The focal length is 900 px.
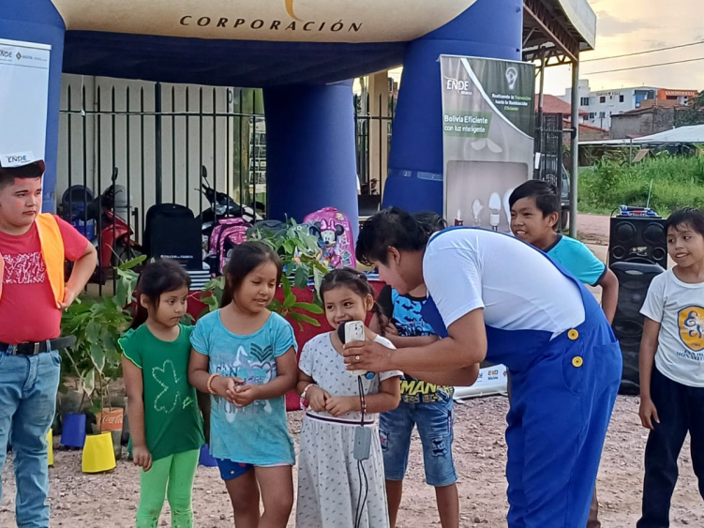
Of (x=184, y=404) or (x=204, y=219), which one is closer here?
(x=184, y=404)

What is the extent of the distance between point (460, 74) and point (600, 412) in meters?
4.19

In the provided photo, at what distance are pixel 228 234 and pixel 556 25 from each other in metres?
9.83

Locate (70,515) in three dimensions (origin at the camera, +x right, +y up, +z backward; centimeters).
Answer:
(-132, -118, -422)

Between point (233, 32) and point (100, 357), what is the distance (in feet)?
8.70

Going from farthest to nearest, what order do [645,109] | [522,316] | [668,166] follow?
[645,109]
[668,166]
[522,316]

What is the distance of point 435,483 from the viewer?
371 centimetres

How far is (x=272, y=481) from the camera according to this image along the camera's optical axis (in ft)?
10.7

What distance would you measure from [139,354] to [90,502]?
1.33 m

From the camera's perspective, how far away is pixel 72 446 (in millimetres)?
5119

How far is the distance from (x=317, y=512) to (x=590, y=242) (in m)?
15.6

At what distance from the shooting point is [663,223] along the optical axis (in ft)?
23.6

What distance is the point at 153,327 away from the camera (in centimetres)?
347

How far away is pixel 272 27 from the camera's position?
6355 millimetres

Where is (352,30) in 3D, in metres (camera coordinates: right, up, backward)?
(0.00, 1.70, -6.56)

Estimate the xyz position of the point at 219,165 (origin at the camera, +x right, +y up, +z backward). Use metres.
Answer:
(-1.97, 1.47, -13.41)

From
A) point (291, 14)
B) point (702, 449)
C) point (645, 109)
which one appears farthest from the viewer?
point (645, 109)

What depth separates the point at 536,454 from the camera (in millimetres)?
2653

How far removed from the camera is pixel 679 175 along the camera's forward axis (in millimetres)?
29847

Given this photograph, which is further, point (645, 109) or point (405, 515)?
point (645, 109)

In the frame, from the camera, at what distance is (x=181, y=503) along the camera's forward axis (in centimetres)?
349

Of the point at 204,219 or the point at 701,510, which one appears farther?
the point at 204,219

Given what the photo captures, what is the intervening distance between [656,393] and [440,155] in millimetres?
3114
